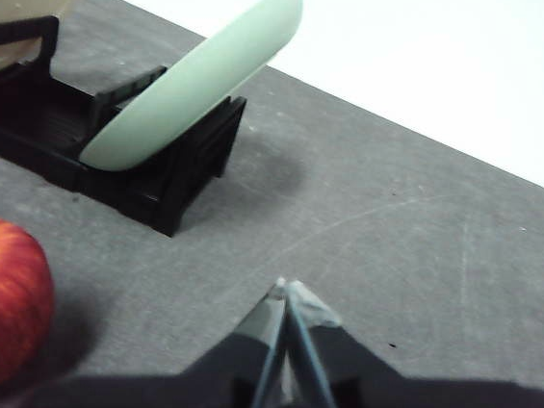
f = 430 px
Estimate depth: the spot at (x=241, y=211). (in cm) Number only. 38.2
Guess how far the green plate at (x=190, y=81) is from the lens. (in cm) Number only. 23.4
Judging by depth only, is the spot at (x=520, y=179) nearer to the viewer than the spot at (x=31, y=344)? (yes/no) no
Check whether the distance from the camera to the spot at (x=79, y=391) exceeds 9 centimetres. (yes/no) no
Work out how far the spot at (x=215, y=357) is from the camera's viewpoint. (in cm) Number only. 8.6
what is distance of the spot at (x=87, y=335) to the camera
(in cm) Number only. 23.9
depth from camera for the spot at (x=154, y=39)
(in cm) Number only. 66.5
I'd like to know the distance between the spot at (x=520, y=179) and the spot at (x=79, y=391). (in cm) Number only. 83.1
